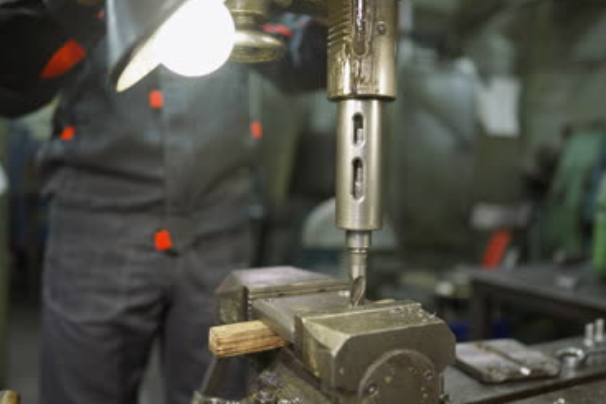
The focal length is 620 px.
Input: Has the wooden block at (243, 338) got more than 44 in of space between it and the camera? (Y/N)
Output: N.
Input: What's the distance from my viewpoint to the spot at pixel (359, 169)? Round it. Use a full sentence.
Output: The spot at pixel (359, 169) has a depth from the camera of 28 in.
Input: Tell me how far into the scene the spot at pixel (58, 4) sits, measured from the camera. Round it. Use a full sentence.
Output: The distance from the camera to the spot at pixel (58, 4) is 32 in.
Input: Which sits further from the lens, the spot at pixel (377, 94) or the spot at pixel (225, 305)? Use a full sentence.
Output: Comparing how far the spot at pixel (225, 305) and the spot at pixel (377, 94) are from the camera, the farther is the spot at pixel (225, 305).
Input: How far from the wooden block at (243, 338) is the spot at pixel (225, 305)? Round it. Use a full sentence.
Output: The estimated distance from the wooden block at (243, 338) to the spot at pixel (225, 305) is 5 in.
